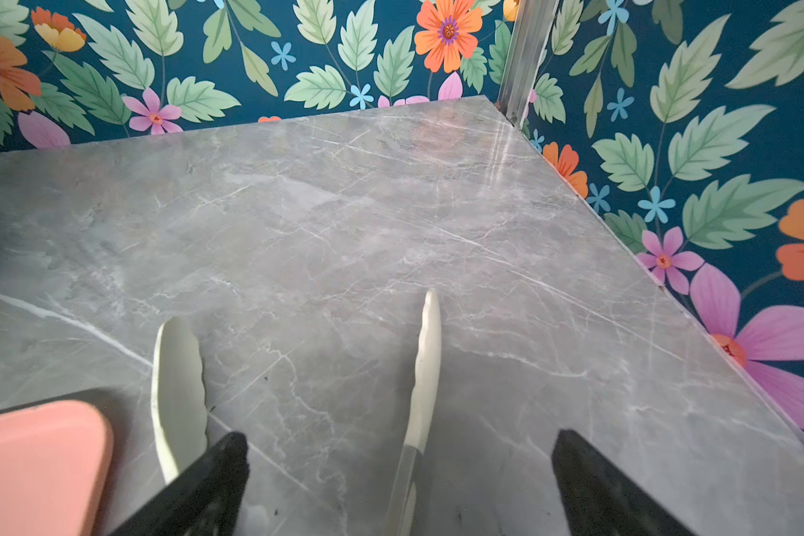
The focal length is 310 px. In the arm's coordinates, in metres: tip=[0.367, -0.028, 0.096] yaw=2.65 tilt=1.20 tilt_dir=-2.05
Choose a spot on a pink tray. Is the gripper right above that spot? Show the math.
Pink tray: pixel (62, 441)
Going straight down, the gripper lands at: (400, 494)
Offset right in the image ≈ -0.185 m
Offset up in the image ≈ 0.023 m
Image right, in the arm's axes = (cos(yaw), sin(yaw)) = (cos(2.65), sin(2.65)) = (-0.882, 0.472)
Image up, in the arm's axes = (-sin(yaw), cos(yaw)) = (-0.472, -0.882)
Move = offset right × image right + offset up × image up = -0.185 × (-0.882, 0.472) + 0.023 × (-0.472, -0.882) = (0.152, -0.108) m
New position = tip + move = (0.367, -0.028) + (0.152, -0.108) = (0.519, -0.136) m
Length of the move = √(0.152² + (-0.108)²) = 0.186 m
Lined up (within 0.02 m)? 0.186 ≥ 0.02, so no
